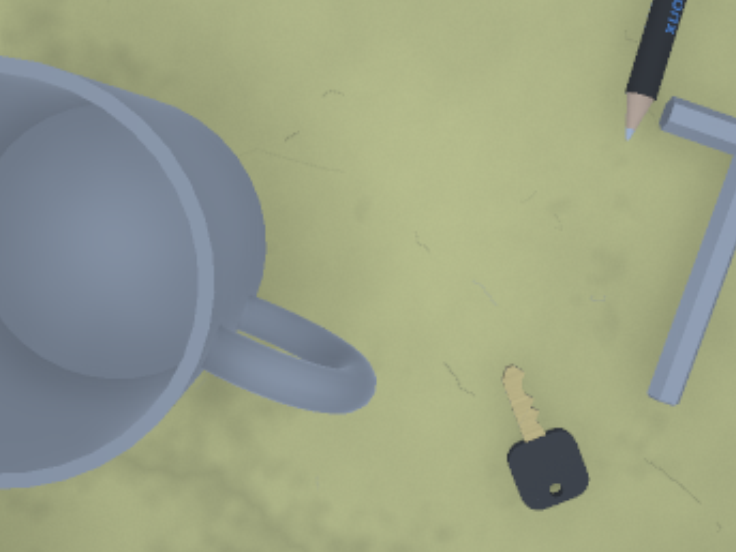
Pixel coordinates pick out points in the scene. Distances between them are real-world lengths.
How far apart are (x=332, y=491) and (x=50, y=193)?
0.373 ft

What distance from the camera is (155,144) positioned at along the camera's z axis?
17.5 cm

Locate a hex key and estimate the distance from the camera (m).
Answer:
[717,236], 0.254 m

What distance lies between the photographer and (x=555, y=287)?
0.264 m

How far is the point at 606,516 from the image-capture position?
0.891 feet

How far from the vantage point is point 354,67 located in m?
0.258

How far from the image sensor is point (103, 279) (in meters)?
0.261

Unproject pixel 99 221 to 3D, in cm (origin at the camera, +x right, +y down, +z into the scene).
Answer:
(-7.3, -1.5, 25.9)

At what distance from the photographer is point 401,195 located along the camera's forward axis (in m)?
0.262

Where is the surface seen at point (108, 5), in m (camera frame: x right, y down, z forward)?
(-0.070, -0.073, 0.256)

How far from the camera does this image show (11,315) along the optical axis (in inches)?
10.31

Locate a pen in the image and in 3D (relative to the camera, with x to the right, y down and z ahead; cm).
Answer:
[668,5], at (8.0, -7.2, 24.7)

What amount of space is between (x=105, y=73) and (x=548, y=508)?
0.573 feet

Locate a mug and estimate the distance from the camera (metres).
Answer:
(28,272), 0.261 metres

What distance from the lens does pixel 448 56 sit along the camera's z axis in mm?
257
